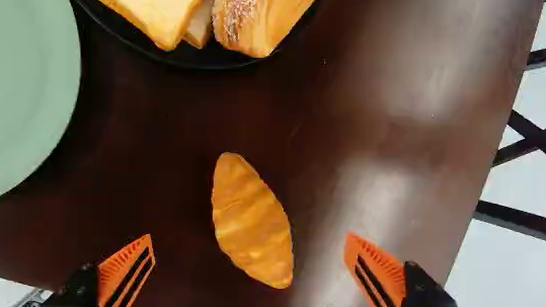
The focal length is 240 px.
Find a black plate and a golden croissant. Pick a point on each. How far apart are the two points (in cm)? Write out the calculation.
Black plate: pixel (213, 57), depth ≈ 21.8 cm
Golden croissant: pixel (249, 217), depth ≈ 20.6 cm
Offset across the image ≈ 14.6 cm
Depth offset = 21.8 − 20.6 = 1.2 cm
Straight-line distance = √(offset across the image² + depth offset²) = √(14.6² + 1.2²) = 14.6 cm
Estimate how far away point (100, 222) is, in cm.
22.4
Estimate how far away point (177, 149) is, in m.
0.23
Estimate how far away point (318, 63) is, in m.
0.24
